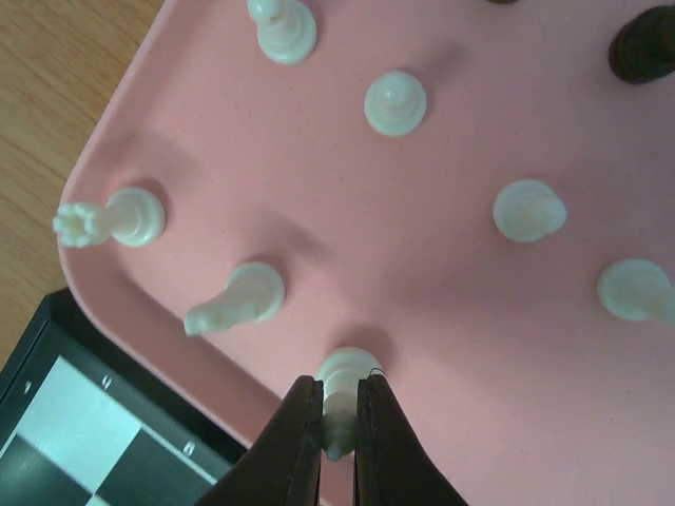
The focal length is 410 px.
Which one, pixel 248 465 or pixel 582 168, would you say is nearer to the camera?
pixel 248 465

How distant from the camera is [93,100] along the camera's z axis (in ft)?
0.412

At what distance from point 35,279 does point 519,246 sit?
0.509 feet

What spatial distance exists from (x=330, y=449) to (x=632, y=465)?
0.093 meters

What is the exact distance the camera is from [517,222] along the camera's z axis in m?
0.104

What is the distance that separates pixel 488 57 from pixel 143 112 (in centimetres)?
9.5

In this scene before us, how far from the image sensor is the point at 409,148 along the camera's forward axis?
0.111m

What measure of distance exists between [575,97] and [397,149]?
4.6 centimetres

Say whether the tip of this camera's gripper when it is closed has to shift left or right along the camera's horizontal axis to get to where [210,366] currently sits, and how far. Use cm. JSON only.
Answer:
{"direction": "left", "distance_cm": 4.0}

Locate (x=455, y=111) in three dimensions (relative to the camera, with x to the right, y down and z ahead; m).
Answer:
(0.030, -0.037, 0.107)

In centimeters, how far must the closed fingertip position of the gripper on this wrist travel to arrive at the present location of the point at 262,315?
3.4

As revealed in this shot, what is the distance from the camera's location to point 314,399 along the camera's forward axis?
7.9cm

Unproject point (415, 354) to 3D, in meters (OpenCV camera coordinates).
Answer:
(0.022, 0.030, 0.120)

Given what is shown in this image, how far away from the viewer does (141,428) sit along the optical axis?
12.3cm

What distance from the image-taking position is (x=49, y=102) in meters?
0.128

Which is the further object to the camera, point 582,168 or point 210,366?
point 210,366

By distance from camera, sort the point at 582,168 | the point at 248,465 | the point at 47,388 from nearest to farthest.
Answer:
1. the point at 248,465
2. the point at 582,168
3. the point at 47,388

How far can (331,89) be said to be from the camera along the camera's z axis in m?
0.111

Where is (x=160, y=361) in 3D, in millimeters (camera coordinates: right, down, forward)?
(-53, 32, 122)

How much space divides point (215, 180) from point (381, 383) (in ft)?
0.244

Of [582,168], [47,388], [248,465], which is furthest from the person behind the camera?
[47,388]

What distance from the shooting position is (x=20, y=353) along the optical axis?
12.6 cm

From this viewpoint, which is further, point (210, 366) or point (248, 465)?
point (210, 366)

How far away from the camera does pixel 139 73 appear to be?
0.108 m

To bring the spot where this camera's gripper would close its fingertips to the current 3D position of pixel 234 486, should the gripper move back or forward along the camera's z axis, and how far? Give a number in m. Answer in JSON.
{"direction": "back", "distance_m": 0.043}

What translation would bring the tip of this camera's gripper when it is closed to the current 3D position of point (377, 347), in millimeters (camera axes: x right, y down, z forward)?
(10, -6, 26)
